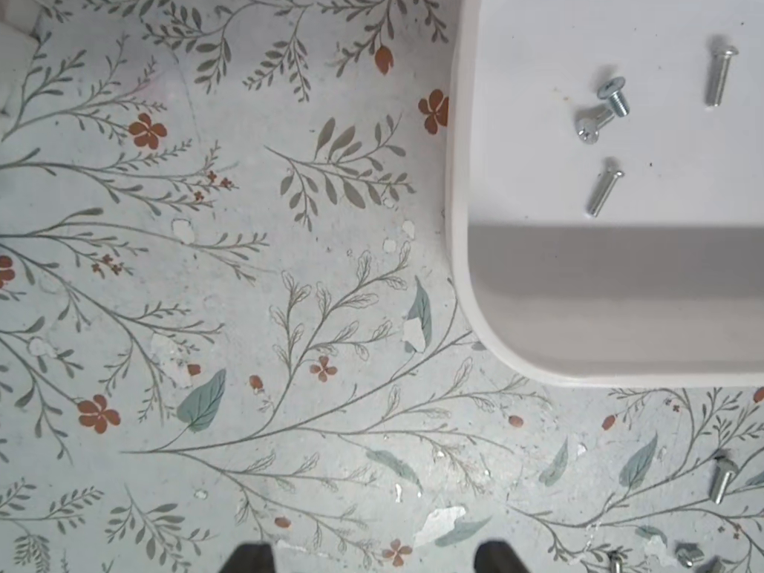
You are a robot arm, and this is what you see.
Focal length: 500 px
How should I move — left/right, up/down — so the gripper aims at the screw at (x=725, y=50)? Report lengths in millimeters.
147mm right; 76mm up.
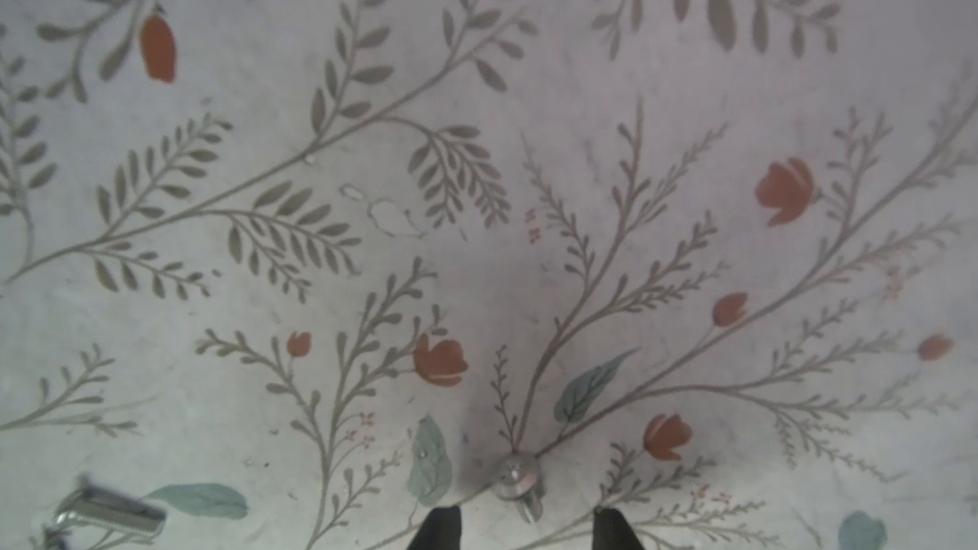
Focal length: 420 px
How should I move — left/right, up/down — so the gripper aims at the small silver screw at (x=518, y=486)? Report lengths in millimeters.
2mm left; 0mm up.
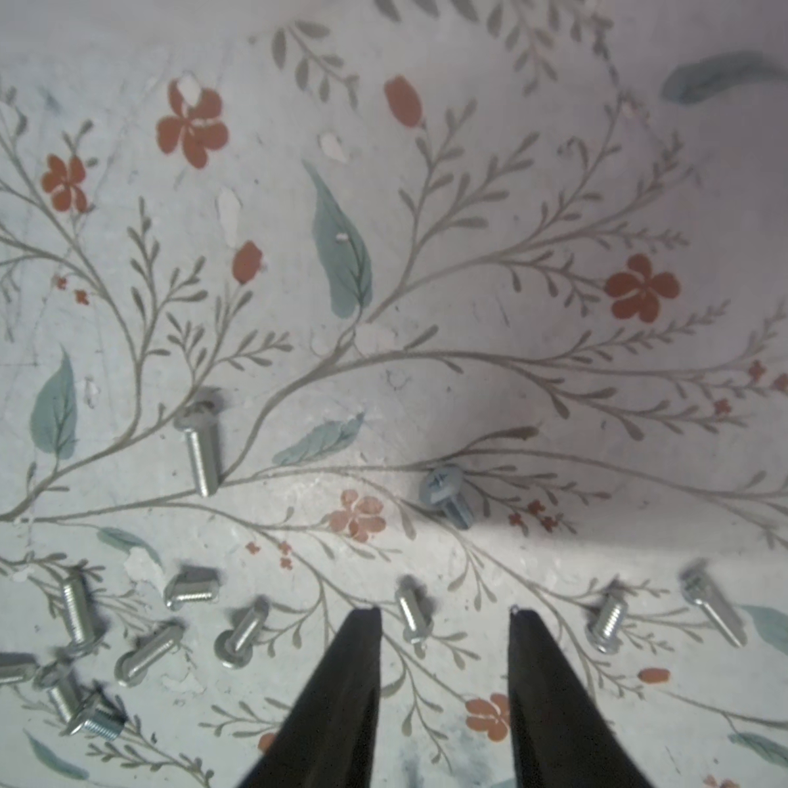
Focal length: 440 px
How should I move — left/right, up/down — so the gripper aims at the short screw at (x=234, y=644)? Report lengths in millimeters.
62mm left; 34mm down.
